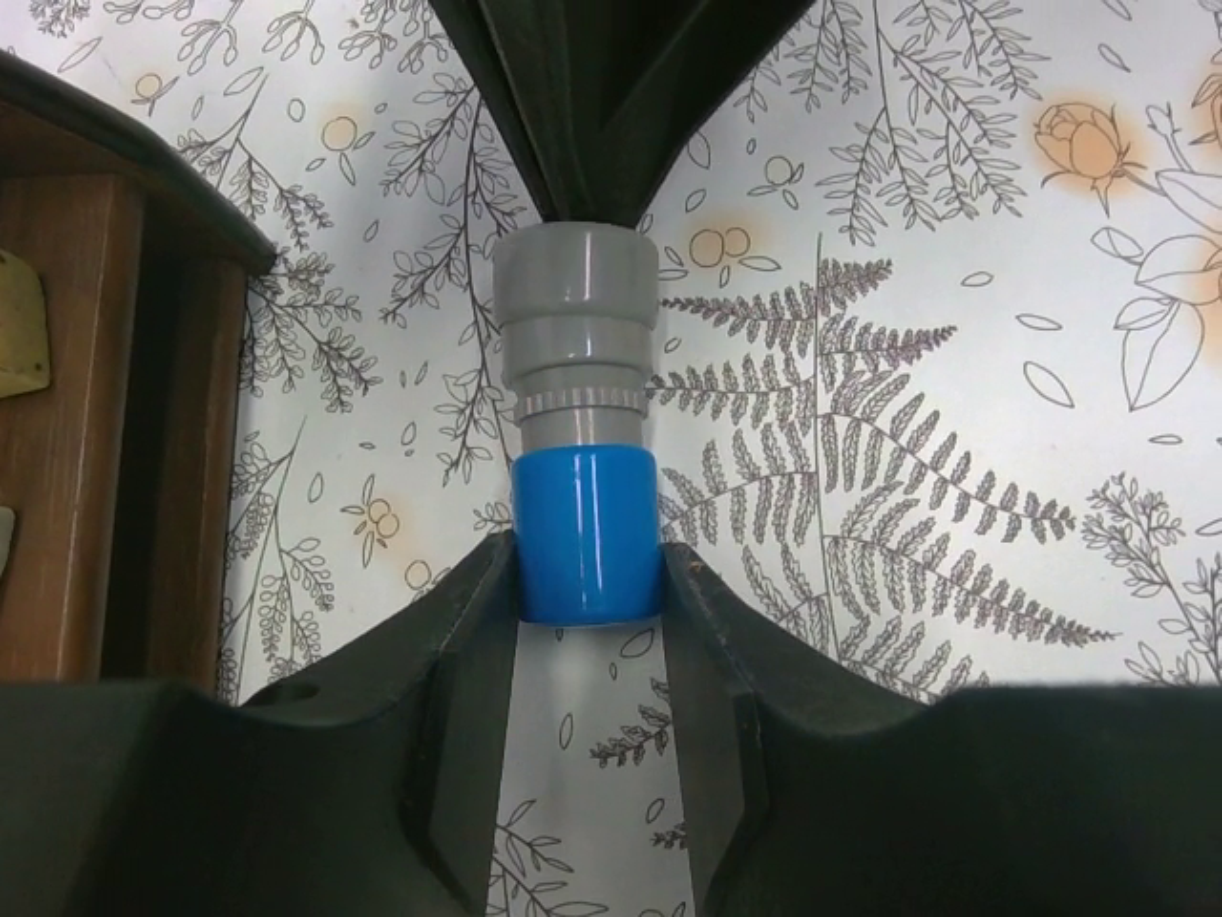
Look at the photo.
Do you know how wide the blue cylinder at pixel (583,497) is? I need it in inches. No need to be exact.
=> About 1 inch
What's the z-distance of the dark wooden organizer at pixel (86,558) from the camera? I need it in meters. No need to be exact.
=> About 0.12 meters
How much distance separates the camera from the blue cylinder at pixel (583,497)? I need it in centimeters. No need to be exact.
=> About 13 centimeters
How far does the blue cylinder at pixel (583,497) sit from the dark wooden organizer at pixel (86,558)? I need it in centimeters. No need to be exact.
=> About 8 centimeters
